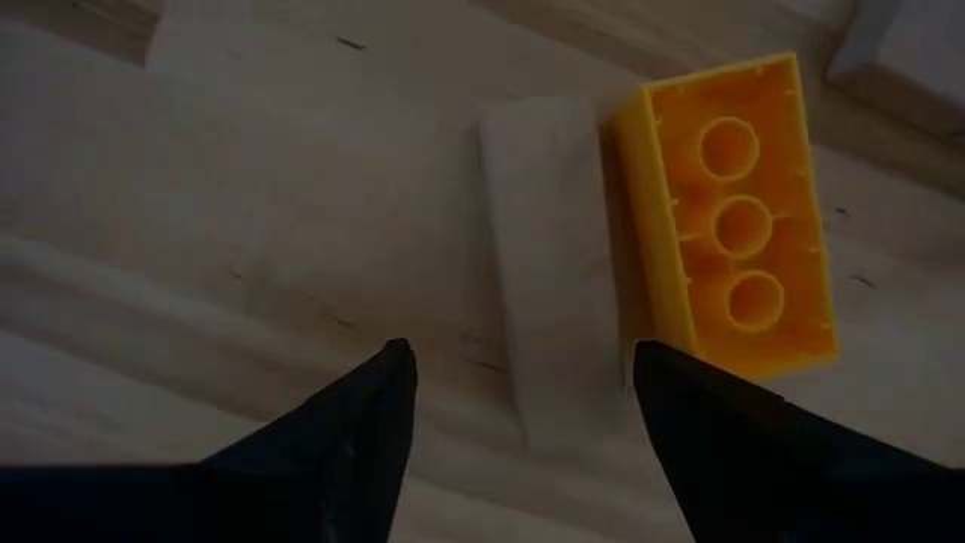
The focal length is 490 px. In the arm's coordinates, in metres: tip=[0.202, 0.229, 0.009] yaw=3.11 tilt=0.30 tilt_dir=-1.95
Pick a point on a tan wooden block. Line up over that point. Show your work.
Tan wooden block: at (551, 287)
Going straight down, the gripper lands at: (525, 354)
Error right in the image ≈ 0.007 m
Error up in the image ≈ 0.015 m
Image right, in the arm's axes = (cos(yaw), sin(yaw)) = (cos(3.11), sin(3.11)) = (-1.000, 0.032)
Image up, in the arm's axes = (-sin(yaw), cos(yaw)) = (-0.032, -1.000)
Move = error right × image right + error up × image up = 0.007 × (-1.000, 0.032) + 0.015 × (-0.032, -1.000) = (-0.007, -0.015) m
Goal = tip + move = (0.202, 0.229) + (-0.007, -0.015) = (0.195, 0.214) m
Length of the move = √((-0.007)² + (-0.015)²) = 0.017 m
Lined up to begin with (within 0.02 m)? 0.017 < 0.02, so yes
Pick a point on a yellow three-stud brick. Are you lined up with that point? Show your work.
Yellow three-stud brick: at (741, 219)
Going straight down, the gripper lands at: (525, 354)
Error right in the image ≈ 0.044 m
Error up in the image ≈ 0.031 m
Image right, in the arm's axes = (cos(yaw), sin(yaw)) = (cos(3.11), sin(3.11)) = (-1.000, 0.032)
Image up, in the arm's axes = (-sin(yaw), cos(yaw)) = (-0.032, -1.000)
Move = error right × image right + error up × image up = 0.044 × (-1.000, 0.032) + 0.031 × (-0.032, -1.000) = (-0.045, -0.030) m
Goal = tip + move = (0.202, 0.229) + (-0.045, -0.030) = (0.157, 0.199) m
Length of the move = √((-0.045)² + (-0.030)²) = 0.054 m
Lined up (within 0.02 m)? 0.054 ≥ 0.02, so no
